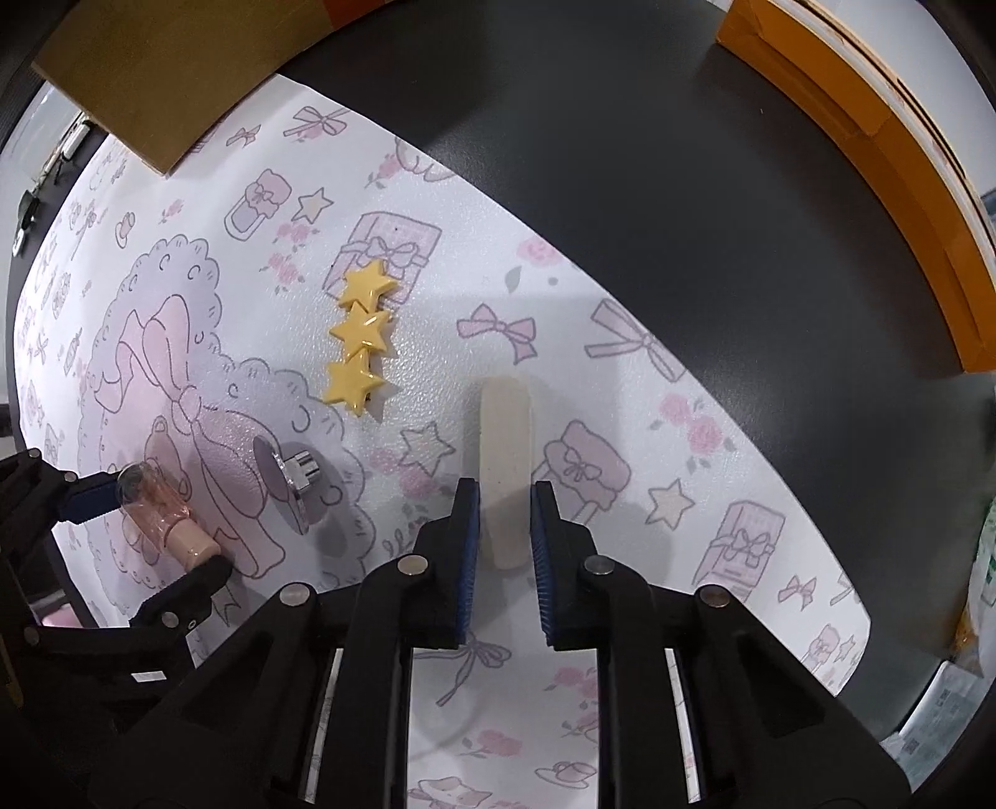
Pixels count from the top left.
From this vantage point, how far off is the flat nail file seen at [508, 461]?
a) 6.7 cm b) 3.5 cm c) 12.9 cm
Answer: c
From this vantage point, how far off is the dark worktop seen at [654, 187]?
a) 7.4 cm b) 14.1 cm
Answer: b
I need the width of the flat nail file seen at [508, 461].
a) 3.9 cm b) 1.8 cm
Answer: b
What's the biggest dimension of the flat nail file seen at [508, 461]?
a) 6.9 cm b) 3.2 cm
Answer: a
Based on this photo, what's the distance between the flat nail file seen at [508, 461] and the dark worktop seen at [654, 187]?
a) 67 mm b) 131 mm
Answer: b
